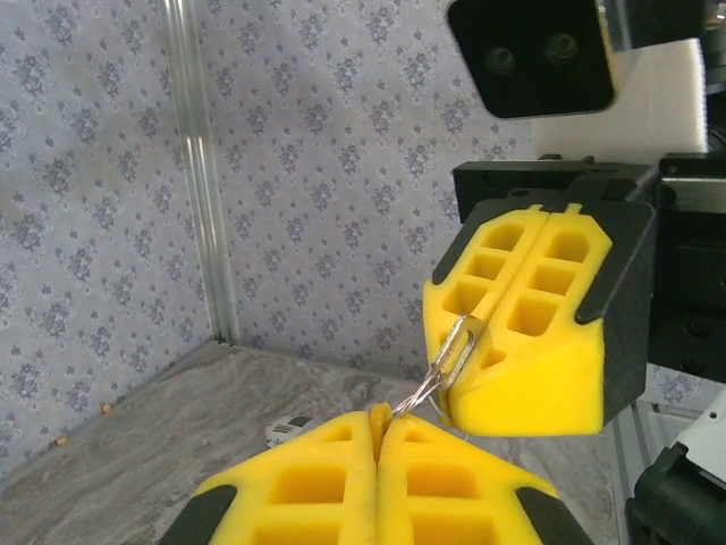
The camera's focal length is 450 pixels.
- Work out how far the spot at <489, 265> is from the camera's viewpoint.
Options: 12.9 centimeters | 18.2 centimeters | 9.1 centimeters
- 12.9 centimeters
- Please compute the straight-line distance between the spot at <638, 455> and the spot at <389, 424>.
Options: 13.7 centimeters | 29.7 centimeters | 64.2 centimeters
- 64.2 centimeters
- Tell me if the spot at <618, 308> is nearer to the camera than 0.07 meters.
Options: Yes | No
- No
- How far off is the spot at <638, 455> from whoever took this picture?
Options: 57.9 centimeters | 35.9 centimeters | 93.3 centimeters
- 57.9 centimeters
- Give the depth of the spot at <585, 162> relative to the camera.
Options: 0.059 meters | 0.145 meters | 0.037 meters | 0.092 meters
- 0.145 meters
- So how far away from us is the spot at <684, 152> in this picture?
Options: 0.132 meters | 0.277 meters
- 0.132 meters
